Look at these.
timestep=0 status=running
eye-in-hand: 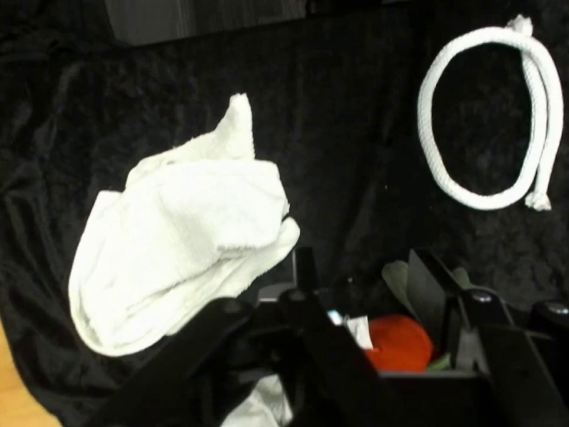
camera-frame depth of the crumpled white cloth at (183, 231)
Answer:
365 mm
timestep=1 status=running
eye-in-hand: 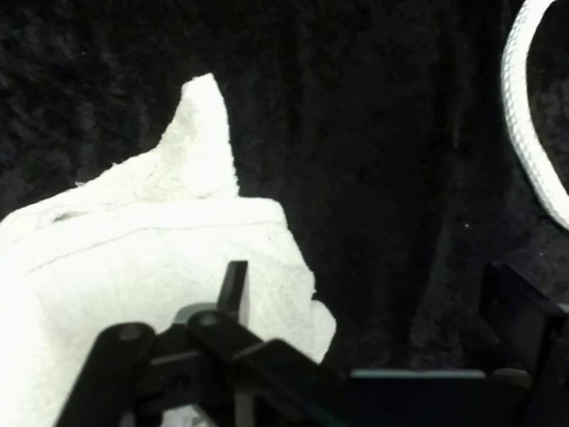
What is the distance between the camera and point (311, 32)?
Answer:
252 mm
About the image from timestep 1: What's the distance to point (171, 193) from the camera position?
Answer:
201 mm
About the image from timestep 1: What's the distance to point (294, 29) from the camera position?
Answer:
250 mm
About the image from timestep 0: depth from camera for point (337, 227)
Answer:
433 mm
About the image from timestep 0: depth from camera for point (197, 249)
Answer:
357 mm
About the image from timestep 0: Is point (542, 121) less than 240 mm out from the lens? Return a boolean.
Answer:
false
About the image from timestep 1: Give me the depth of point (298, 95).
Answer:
246 mm
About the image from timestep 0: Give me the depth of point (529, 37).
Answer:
448 mm
